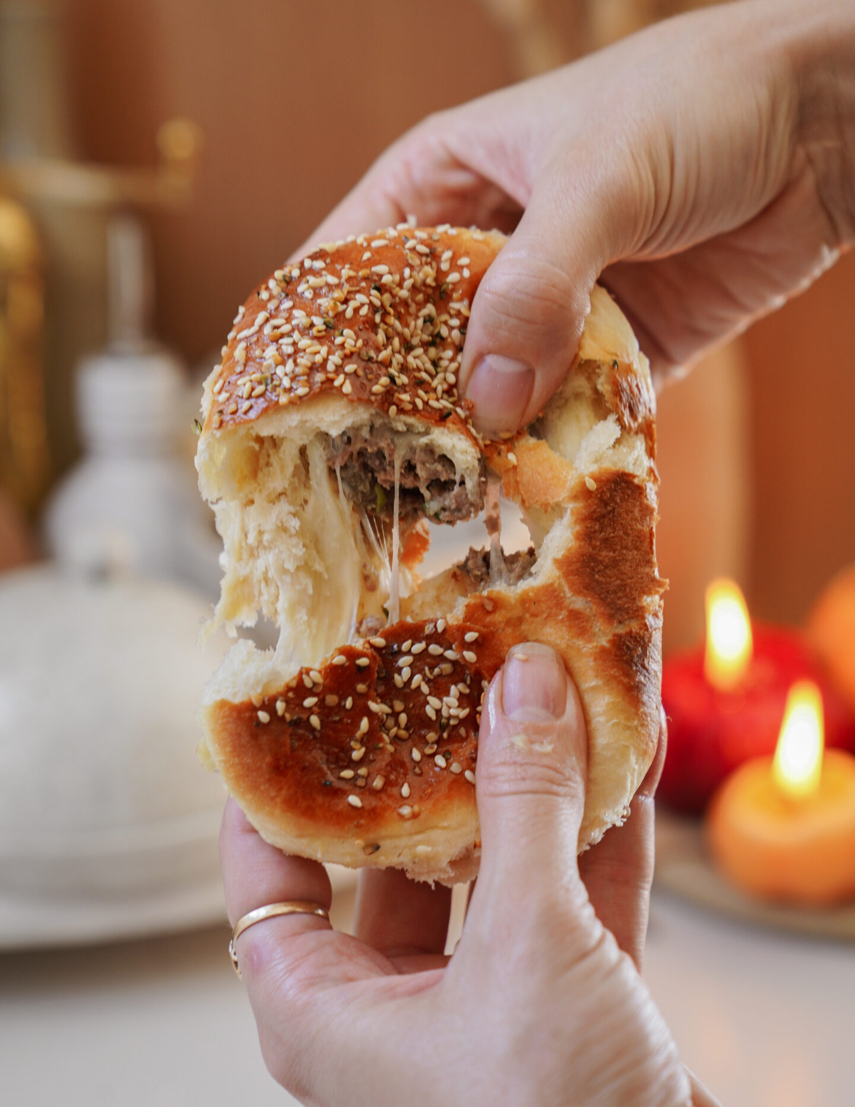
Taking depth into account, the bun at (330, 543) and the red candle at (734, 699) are 7.5 inches apart.
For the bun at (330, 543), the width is 3.2 inches.
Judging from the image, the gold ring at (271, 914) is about 0.8 inches long.
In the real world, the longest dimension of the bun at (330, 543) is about 4.9 inches.
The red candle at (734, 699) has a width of 2.4 inches.
